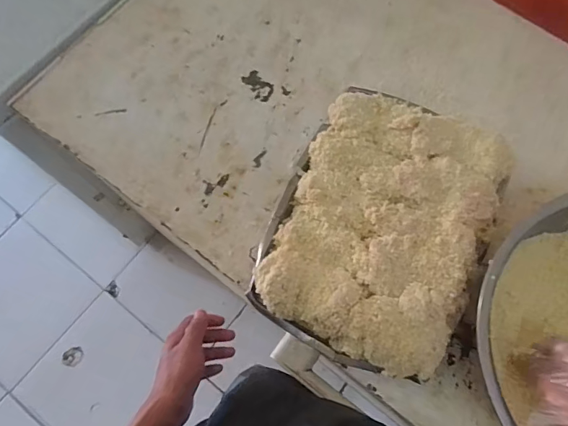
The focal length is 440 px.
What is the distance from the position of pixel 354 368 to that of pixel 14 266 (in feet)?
4.598

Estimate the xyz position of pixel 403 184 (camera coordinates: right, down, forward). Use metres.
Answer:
(0.168, -0.040, 0.612)

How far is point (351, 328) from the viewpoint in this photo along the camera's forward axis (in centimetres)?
55.1

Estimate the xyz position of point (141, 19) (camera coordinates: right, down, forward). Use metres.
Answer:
(-0.242, -0.330, 0.769)

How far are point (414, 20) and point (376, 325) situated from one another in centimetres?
53.3

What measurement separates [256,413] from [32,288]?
1.365 metres

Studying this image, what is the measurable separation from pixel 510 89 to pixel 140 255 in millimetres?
1229

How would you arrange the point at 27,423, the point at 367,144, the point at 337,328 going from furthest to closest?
the point at 27,423 → the point at 367,144 → the point at 337,328

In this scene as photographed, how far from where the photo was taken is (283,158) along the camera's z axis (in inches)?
27.29

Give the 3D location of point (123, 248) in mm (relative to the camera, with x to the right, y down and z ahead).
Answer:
(-539, 118, 1521)

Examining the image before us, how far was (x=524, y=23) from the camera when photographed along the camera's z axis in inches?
28.94

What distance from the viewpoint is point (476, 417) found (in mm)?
580

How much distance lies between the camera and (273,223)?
626mm

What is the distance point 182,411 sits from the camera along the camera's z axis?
1.589ft

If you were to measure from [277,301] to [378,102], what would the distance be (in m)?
0.335

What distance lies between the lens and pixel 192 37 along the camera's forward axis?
0.770 meters

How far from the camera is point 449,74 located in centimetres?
71.4

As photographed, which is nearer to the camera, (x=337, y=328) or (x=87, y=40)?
(x=337, y=328)

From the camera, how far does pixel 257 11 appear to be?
0.781m

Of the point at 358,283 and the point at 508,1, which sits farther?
the point at 508,1

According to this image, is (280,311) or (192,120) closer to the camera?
(280,311)

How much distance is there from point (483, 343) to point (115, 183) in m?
0.561

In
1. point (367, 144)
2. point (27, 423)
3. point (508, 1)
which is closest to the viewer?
point (367, 144)
